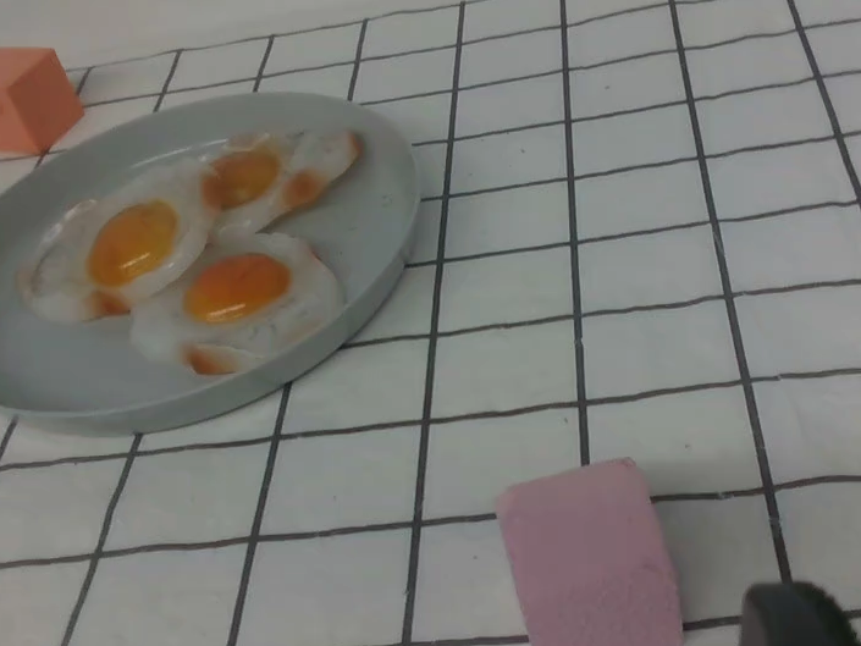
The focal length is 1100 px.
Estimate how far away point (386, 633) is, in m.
0.286
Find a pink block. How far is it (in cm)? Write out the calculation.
Pixel: (595, 568)
Edge pixels: (516, 590), (666, 548)
Size in the image = sqrt((666 - 516)**2 + (590 - 548)**2) = 156 px
Real size ~ 3.5 cm
Depth = focal length * real size / size in the image = 1100 * 3.5 / 156 = 24.7 cm
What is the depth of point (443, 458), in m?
0.326
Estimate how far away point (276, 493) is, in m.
0.329
